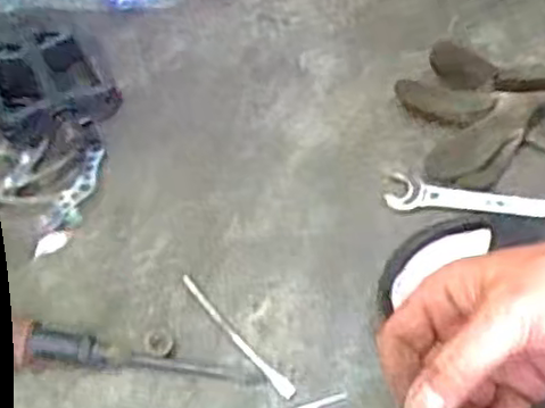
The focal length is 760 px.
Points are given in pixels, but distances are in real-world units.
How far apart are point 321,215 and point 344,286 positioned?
0.188 feet

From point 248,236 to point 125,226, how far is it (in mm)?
85

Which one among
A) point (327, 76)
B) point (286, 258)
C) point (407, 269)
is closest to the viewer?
point (407, 269)

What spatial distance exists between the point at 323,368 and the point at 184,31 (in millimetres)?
299

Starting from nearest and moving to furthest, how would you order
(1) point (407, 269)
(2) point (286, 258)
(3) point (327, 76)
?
(1) point (407, 269), (2) point (286, 258), (3) point (327, 76)

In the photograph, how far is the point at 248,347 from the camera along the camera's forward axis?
483mm

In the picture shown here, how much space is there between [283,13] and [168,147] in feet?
0.52

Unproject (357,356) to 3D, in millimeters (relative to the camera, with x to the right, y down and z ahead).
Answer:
(53, 95, 478)

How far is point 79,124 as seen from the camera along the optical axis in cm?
57.3

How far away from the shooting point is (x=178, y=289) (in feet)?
1.66

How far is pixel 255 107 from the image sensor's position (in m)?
0.58

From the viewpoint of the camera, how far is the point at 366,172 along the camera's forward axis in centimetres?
54.5

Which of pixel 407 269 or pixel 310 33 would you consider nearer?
pixel 407 269

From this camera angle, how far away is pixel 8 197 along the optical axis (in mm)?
528

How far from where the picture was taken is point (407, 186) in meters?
0.53

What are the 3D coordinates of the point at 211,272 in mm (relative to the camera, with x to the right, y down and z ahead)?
(-41, 46, 515)

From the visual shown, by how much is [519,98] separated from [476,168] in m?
0.06

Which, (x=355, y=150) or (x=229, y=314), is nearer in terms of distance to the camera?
(x=229, y=314)

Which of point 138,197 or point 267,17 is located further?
point 267,17

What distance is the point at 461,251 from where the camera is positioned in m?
0.47

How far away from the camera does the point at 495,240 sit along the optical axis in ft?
1.52

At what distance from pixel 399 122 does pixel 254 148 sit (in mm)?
110

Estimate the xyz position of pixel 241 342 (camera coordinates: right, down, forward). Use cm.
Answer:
(-1.9, 8.8, 48.5)
